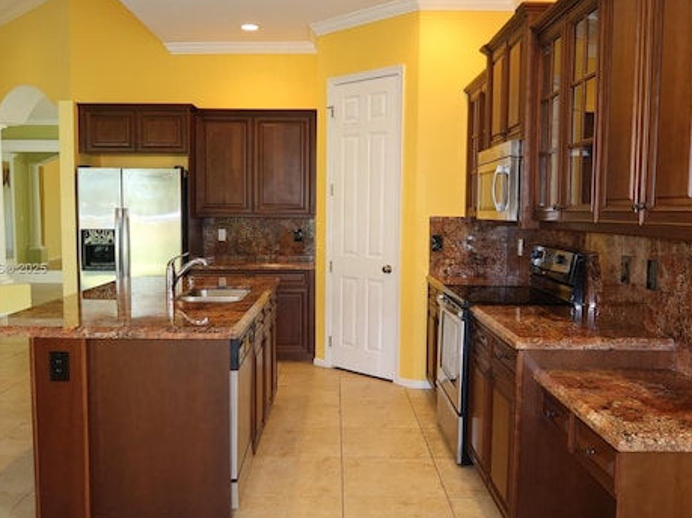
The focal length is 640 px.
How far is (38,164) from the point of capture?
1262 cm

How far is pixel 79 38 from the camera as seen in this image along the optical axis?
6.10 m

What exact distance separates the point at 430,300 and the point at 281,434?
159 cm

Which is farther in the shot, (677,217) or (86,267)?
(86,267)

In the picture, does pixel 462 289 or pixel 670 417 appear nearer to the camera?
pixel 670 417

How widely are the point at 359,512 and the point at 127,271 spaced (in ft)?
11.9

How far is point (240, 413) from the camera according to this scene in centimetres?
292

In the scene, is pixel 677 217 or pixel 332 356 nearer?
pixel 677 217

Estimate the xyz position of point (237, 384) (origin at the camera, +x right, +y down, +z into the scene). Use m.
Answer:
(-0.48, 0.55, 2.77)

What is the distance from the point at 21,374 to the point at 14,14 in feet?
12.7

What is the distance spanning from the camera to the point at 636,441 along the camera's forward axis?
5.66ft

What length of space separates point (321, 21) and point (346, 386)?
3.05m

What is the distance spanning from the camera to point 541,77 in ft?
10.6

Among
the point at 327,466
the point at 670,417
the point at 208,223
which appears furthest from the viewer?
the point at 208,223

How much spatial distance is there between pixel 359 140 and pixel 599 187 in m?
3.07

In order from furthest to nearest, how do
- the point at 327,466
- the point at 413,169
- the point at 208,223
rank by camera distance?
1. the point at 208,223
2. the point at 413,169
3. the point at 327,466

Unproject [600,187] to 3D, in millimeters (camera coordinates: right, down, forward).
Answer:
(965, -271, 2434)

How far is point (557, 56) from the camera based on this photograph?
9.95ft

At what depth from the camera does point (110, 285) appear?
397cm

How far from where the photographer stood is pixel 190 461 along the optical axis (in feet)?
9.00

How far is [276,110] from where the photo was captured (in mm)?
5987

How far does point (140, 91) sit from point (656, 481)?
576cm

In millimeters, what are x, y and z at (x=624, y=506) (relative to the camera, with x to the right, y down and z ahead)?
(785, 699, 1795)
